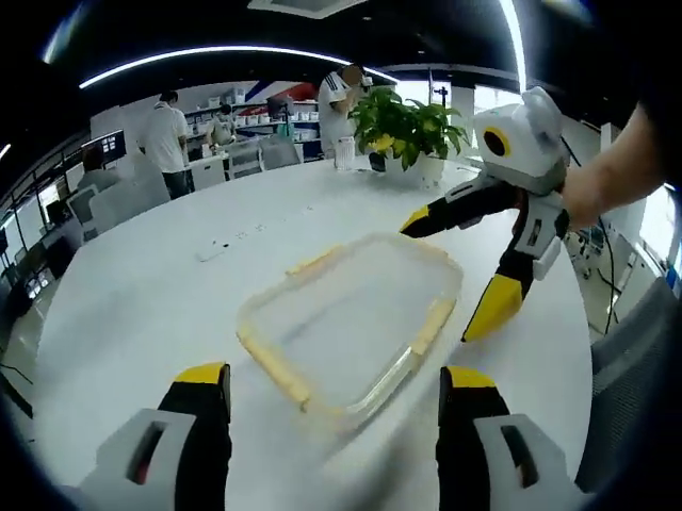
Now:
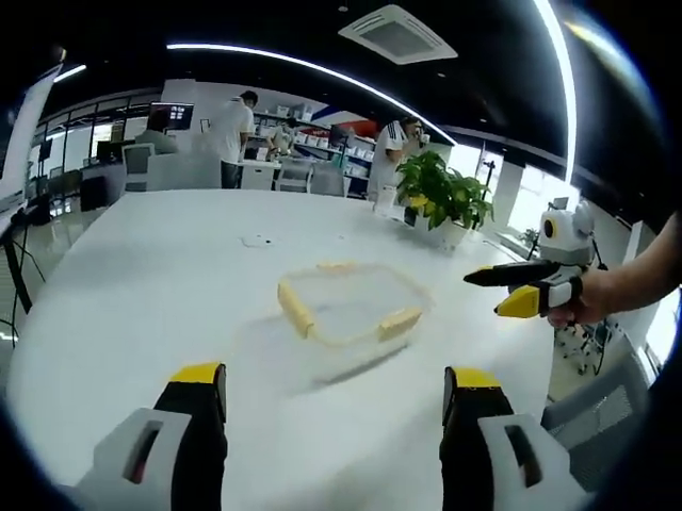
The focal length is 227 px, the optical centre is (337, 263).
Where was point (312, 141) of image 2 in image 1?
[253, 120]
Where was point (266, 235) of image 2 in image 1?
[224, 238]
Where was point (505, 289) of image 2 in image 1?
[504, 215]
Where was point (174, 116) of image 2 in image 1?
[107, 148]
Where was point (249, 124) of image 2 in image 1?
[184, 125]
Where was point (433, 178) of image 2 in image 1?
[393, 114]
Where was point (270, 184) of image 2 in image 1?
[223, 176]
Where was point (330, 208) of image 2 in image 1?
[289, 179]
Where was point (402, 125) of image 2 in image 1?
[340, 74]
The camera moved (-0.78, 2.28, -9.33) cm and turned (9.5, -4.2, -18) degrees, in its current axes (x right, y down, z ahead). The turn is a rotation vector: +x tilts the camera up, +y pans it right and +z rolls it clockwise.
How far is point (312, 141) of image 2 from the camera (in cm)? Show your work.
In image 1: (253, 120)
Lens distortion: too large to triangulate
Depth by eye ~ 528.2 cm
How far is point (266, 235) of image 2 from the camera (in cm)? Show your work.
In image 1: (224, 238)
Lens distortion: too large to triangulate
Depth by eye ~ 51.0 cm
